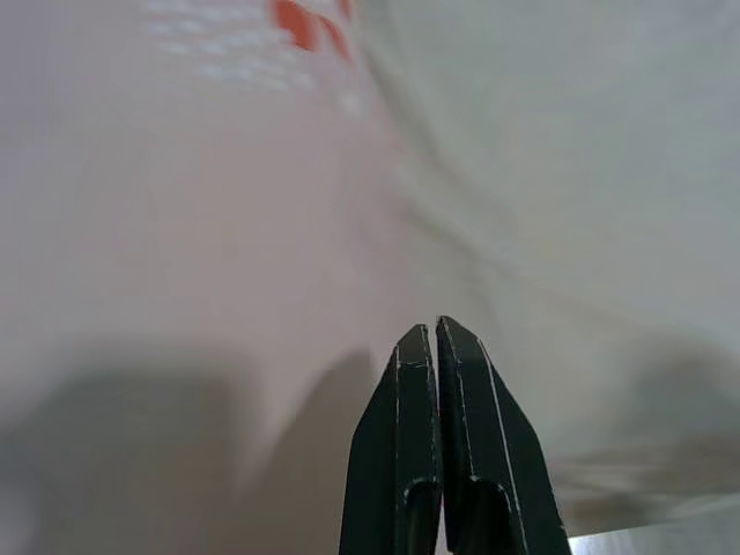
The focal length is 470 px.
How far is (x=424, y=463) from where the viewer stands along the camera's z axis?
0.229 ft

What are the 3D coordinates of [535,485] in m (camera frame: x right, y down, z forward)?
(0.023, 0.030, 0.068)

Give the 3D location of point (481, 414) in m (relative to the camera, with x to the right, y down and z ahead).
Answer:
(0.017, 0.023, 0.077)

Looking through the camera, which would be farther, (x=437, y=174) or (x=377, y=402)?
(x=437, y=174)

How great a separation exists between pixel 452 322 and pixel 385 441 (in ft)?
0.112

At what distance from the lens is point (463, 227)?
302 millimetres

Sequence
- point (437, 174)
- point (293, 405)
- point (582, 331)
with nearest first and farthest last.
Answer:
point (293, 405) → point (582, 331) → point (437, 174)

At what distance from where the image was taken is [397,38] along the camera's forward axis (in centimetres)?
39.9

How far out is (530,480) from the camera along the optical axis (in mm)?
68

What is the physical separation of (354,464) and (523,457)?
0.026m

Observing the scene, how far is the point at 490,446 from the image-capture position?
7.2cm

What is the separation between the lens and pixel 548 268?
0.288 metres

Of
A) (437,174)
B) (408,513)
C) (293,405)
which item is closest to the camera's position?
(408,513)

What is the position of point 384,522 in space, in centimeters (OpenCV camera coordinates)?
(0.1, 3.4, 6.5)

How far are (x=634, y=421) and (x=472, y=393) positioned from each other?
0.687 ft

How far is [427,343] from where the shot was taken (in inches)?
3.84

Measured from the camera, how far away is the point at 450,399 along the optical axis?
0.273 ft

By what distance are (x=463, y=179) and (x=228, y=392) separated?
0.257 meters

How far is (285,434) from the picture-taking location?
0.104 meters

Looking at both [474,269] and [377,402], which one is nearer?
[377,402]

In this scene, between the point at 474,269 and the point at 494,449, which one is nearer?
the point at 494,449

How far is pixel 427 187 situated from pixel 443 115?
2.88 inches

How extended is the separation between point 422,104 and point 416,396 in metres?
0.318
